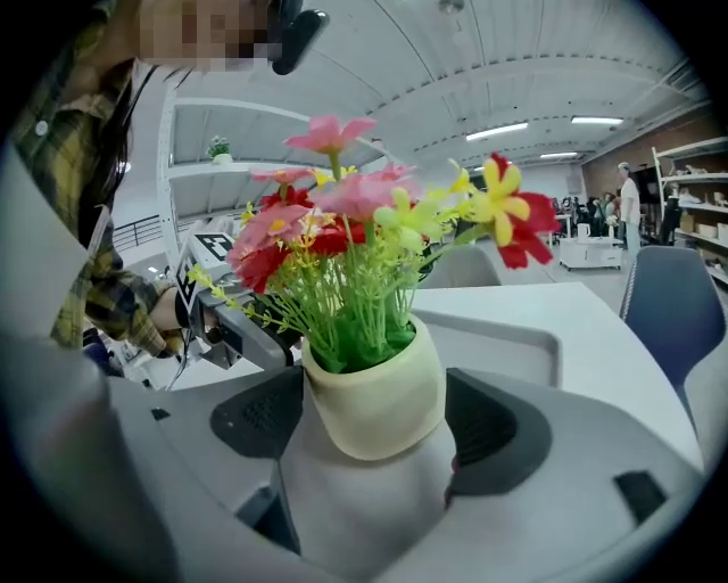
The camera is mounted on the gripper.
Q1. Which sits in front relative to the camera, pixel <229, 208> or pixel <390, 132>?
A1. Pixel <229, 208>.

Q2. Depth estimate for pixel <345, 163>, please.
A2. 172.6 centimeters.

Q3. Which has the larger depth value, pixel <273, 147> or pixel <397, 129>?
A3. Pixel <397, 129>.

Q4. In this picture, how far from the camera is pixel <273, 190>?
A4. 99.9 centimeters.

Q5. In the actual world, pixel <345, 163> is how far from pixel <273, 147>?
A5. 89.7 centimeters.

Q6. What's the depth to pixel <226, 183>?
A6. 65.3 centimeters.

